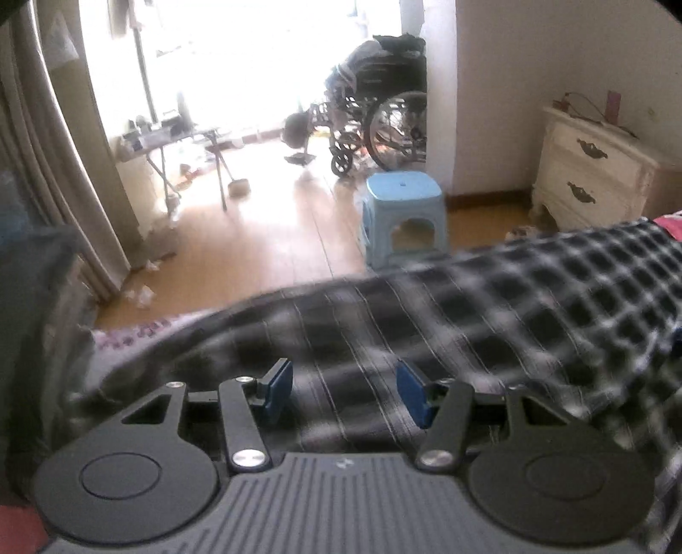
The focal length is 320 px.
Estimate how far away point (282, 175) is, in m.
1.815
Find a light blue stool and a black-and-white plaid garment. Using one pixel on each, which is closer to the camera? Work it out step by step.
Light blue stool: at (403, 213), depth ~ 96.2 cm
Black-and-white plaid garment: at (426, 324), depth ~ 28.4 cm
Compare the depths: 28.4 < 96.2
Closer to the camera: black-and-white plaid garment
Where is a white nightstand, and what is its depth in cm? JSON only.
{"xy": [597, 170], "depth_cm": 80.3}
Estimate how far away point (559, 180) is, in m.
1.020
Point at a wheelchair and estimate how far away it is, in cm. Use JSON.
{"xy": [375, 115], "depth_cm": 142.6}
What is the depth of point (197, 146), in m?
2.162
